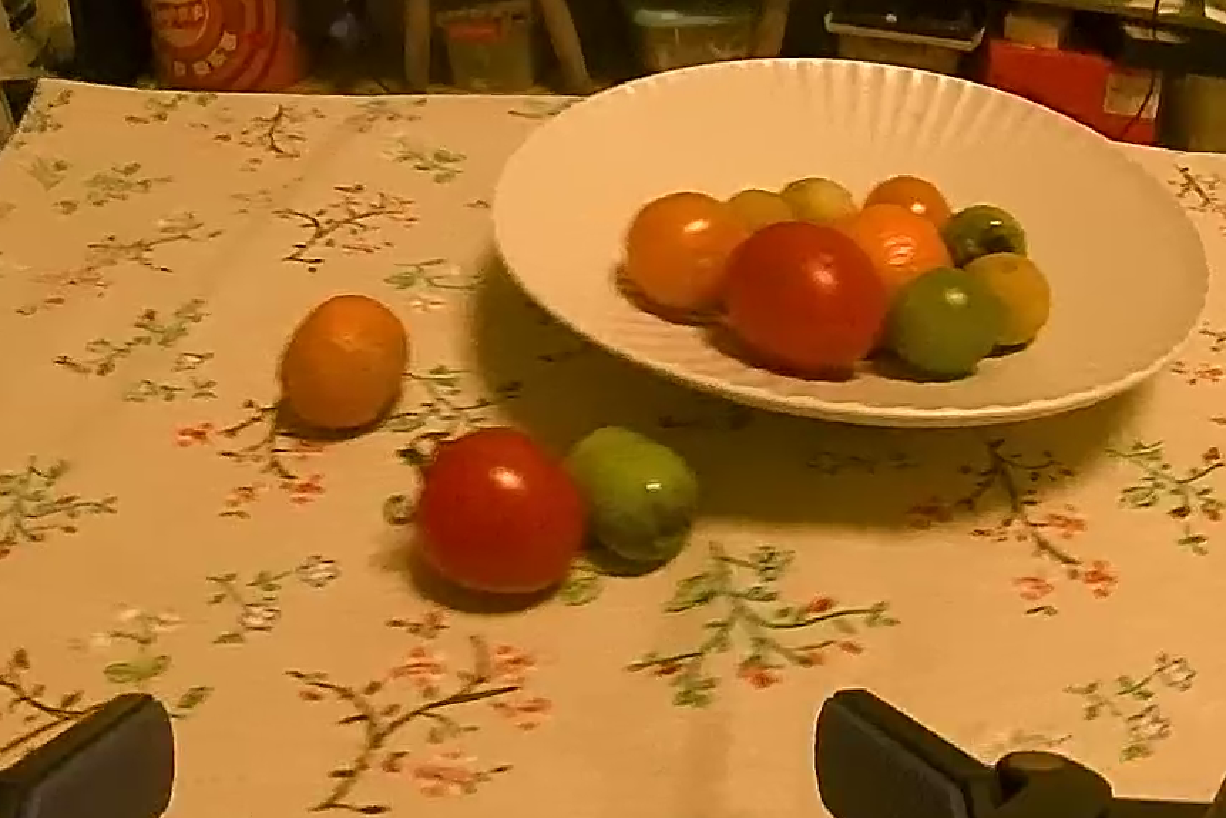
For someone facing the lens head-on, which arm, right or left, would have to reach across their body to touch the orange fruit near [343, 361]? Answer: left
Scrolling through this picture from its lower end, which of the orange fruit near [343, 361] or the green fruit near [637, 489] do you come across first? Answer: the green fruit
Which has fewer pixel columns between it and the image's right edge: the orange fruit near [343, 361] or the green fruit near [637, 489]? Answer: the green fruit
